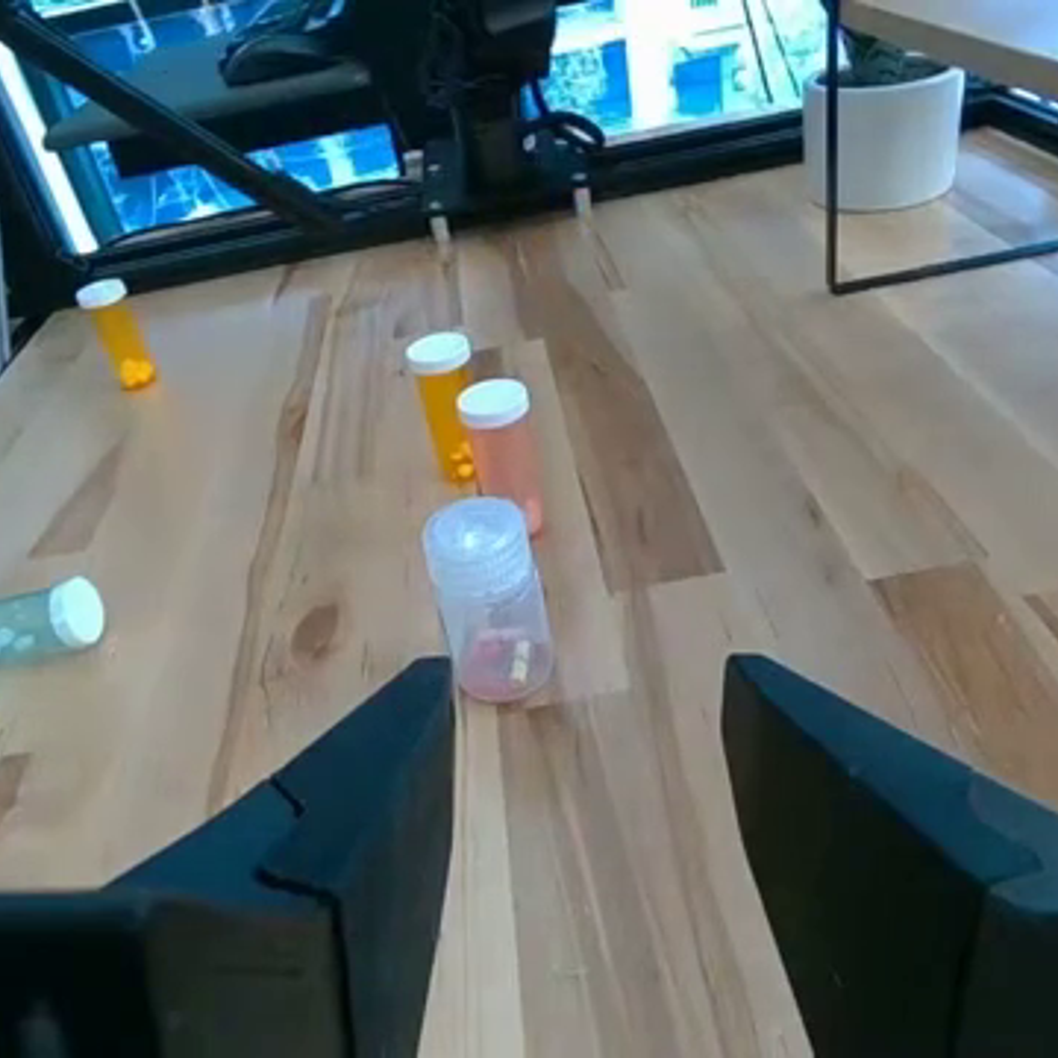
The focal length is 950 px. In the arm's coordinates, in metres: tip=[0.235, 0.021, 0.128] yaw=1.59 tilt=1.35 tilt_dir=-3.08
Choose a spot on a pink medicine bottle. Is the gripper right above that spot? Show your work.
Pink medicine bottle: at (492, 407)
Spot straight below the gripper: below the image
Error right in the image: about -0.034 m
Error up in the image: about 0.233 m
Image right, in the arm's axes = (cos(yaw), sin(yaw)) = (cos(1.59), sin(1.59)) = (-0.019, 1.000)
Image up, in the arm's axes = (-sin(yaw), cos(yaw)) = (-1.000, -0.019)
Move = error right * image right + error up * image up = -0.034 * (-0.019, 1.000) + 0.233 * (-1.000, -0.019) = (-0.232, -0.038) m
Goal = tip + move = (0.235, 0.021) + (-0.232, -0.038) = (0.003, -0.017) m
Length of the move = sqrt((-0.232)^2 + (-0.038)^2) = 0.235 m
Lined up (within 0.02 m)? 0.235 >= 0.02, so no
